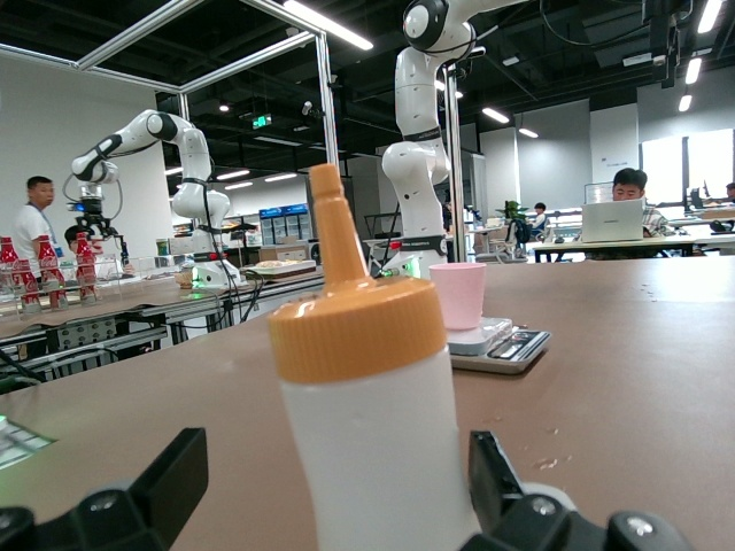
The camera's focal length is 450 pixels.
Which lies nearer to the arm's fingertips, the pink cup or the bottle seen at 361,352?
bottle
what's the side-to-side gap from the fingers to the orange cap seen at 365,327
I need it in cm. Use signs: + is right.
1
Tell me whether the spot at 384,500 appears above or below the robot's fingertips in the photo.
below
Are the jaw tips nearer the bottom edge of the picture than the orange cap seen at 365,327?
yes
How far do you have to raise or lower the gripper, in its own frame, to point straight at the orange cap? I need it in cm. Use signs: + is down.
-5
